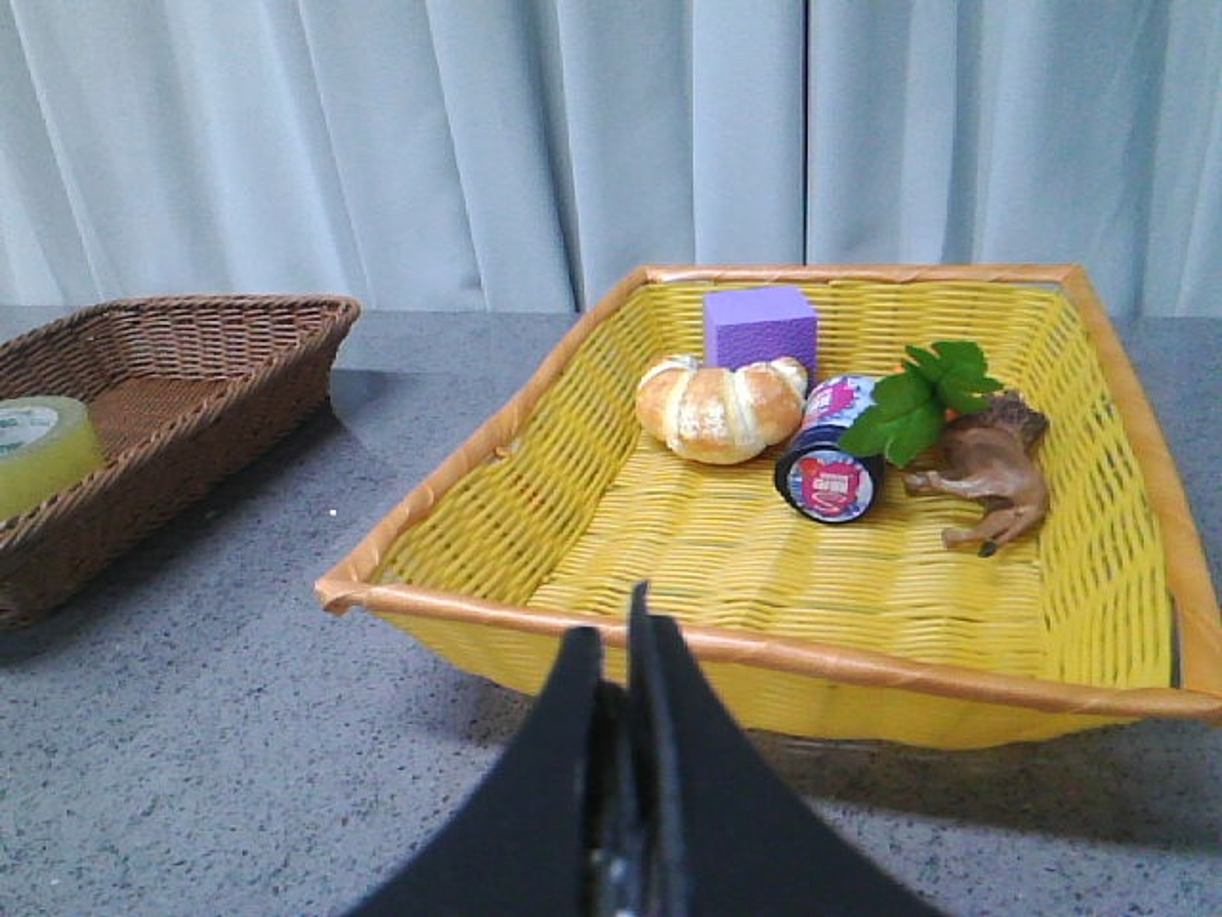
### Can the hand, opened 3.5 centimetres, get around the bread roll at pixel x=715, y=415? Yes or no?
no

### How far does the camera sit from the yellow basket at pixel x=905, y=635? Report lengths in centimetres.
Estimated at 38.6 centimetres.

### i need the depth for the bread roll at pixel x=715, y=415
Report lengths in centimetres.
That's 49.7 centimetres.

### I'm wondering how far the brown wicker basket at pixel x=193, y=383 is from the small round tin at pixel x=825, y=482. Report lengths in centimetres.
I get 49.2 centimetres.

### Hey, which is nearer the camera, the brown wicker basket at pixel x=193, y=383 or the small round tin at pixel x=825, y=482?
the small round tin

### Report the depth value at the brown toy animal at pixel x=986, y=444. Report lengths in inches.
About 18.0 inches.

